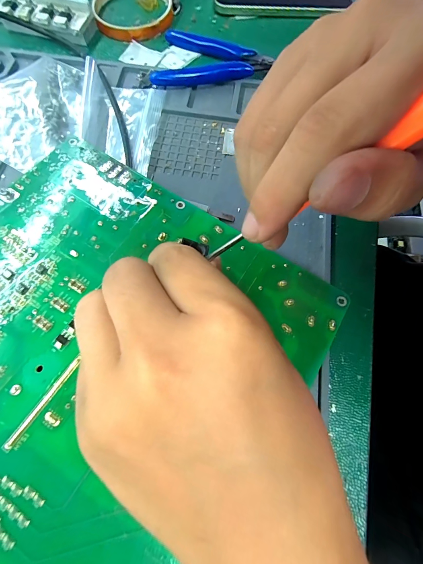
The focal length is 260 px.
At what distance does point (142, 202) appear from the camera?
0.170 meters

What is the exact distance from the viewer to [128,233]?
16.2 centimetres

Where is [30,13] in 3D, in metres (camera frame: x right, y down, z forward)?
(-0.175, -0.259, 0.246)

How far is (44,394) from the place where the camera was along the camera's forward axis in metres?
0.130

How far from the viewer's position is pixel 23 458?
12.1 centimetres

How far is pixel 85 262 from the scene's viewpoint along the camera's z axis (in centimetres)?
15.4

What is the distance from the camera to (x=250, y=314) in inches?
2.92

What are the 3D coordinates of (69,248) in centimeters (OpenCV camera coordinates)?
(-8.5, -2.0, 15.6)

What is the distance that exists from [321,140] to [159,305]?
68mm

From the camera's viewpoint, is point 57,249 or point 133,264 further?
point 57,249

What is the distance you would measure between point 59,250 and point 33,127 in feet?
0.447

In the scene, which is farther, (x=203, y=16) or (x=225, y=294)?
(x=203, y=16)

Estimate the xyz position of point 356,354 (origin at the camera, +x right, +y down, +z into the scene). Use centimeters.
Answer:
(9.6, 4.8, 17.5)

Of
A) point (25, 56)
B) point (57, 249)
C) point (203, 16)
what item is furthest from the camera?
point (203, 16)

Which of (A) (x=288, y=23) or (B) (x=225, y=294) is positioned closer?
(B) (x=225, y=294)

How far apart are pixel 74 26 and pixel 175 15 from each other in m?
0.106

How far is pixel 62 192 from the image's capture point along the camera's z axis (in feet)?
0.556

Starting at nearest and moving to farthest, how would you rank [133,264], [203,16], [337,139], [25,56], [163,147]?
[337,139] → [133,264] → [163,147] → [25,56] → [203,16]

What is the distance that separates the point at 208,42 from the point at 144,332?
30.2 cm

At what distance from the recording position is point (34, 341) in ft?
0.450

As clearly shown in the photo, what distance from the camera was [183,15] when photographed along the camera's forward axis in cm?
27.3
